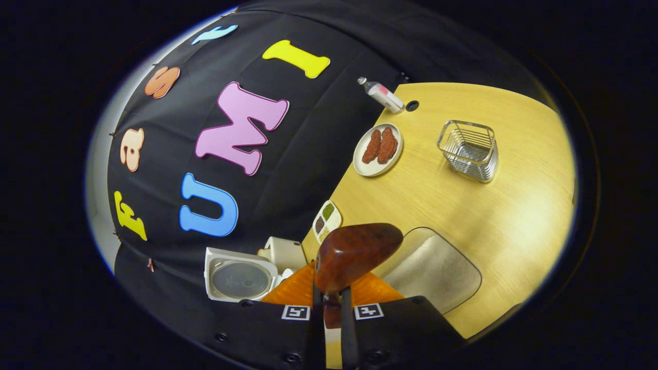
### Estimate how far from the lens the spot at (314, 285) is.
Roughly 8.8cm.

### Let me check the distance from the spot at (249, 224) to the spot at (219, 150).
Roughly 40.1cm.

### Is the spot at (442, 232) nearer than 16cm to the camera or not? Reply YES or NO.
NO.

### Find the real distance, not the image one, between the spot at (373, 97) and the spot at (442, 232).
Roughly 50.6cm.

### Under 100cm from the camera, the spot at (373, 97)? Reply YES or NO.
YES.

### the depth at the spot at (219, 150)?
Roughly 55.2cm.

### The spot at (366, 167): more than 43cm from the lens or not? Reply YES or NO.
YES.

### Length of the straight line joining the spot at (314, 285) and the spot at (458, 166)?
Roughly 35.4cm.

